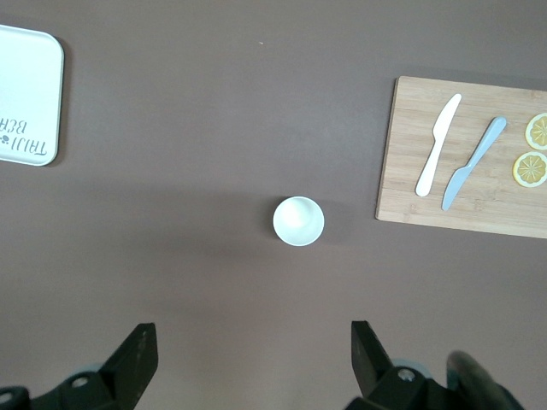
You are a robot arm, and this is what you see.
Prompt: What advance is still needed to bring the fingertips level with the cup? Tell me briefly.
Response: To be level with the cup, the gripper must still advance 40.4 cm.

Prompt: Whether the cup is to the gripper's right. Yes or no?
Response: yes

